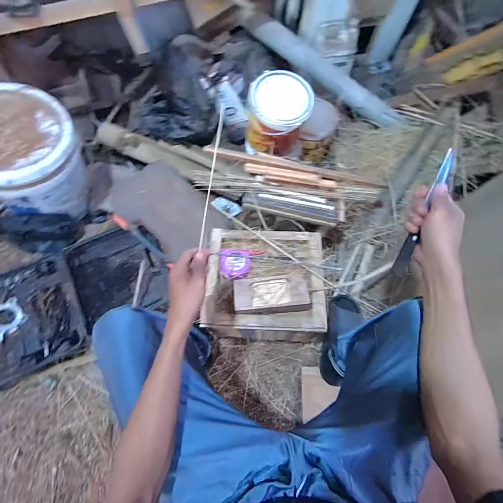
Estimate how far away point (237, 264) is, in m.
0.718
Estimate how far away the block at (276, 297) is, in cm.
66.8
